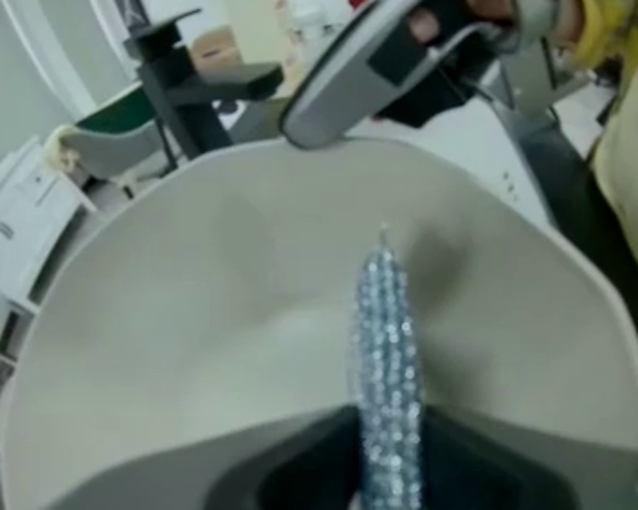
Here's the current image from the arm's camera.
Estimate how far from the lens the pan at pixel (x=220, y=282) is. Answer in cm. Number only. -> 19.9
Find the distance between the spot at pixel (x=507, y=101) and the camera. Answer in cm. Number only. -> 11.5
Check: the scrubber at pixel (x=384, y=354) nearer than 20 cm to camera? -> yep
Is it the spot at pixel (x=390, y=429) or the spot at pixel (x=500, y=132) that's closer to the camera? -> spot at pixel (x=390, y=429)
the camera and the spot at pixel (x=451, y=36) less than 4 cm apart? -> nope
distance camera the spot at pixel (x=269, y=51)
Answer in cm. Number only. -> 37.1
